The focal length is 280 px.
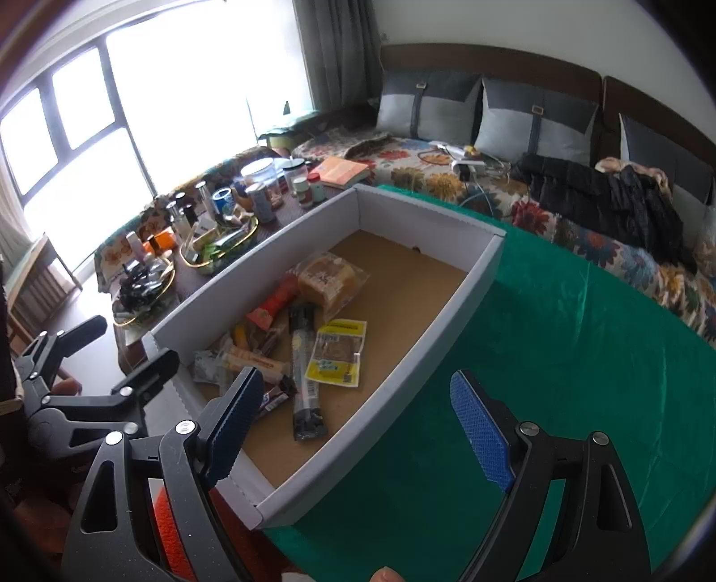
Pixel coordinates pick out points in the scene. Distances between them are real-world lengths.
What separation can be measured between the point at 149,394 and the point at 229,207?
86.1cm

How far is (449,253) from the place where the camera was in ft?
1.524

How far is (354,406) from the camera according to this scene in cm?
33.0

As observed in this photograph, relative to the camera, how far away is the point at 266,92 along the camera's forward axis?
2.243 m

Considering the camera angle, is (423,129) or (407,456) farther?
(423,129)

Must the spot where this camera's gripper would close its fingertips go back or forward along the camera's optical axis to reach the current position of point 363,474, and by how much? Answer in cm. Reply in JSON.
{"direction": "forward", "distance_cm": 13.9}

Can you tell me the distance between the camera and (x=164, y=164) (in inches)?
86.76

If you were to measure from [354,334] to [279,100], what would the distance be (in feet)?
9.331

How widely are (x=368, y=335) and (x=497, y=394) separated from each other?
20.2cm

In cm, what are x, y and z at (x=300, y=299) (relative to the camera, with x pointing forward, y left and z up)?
(46.9, 9.0, -0.5)

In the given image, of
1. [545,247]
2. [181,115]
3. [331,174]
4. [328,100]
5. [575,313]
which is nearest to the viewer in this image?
[575,313]

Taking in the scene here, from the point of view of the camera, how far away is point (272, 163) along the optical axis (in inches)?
31.89

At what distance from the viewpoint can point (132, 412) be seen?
0.096m

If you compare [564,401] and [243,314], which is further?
[243,314]

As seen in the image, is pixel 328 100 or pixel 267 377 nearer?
pixel 267 377

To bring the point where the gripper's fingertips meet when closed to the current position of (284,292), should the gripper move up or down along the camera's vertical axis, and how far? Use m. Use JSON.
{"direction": "up", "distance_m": 0.044}

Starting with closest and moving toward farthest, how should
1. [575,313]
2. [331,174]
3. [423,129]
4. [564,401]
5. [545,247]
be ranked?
1. [564,401]
2. [575,313]
3. [545,247]
4. [331,174]
5. [423,129]

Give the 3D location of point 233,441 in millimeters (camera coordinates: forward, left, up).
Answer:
(82, 43, -51)

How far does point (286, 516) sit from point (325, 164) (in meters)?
1.085

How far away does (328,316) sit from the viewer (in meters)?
0.408

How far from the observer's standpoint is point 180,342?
1.221 ft

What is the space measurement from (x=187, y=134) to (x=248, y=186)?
2454 mm

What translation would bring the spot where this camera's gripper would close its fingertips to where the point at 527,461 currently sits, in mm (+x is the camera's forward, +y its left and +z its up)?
(-71, -49, -11)

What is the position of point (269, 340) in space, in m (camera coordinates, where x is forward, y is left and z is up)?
(0.407, 0.129, -0.067)

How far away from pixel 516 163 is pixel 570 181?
23.8 cm

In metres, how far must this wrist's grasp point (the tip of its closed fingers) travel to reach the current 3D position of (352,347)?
0.259

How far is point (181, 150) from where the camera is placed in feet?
7.478
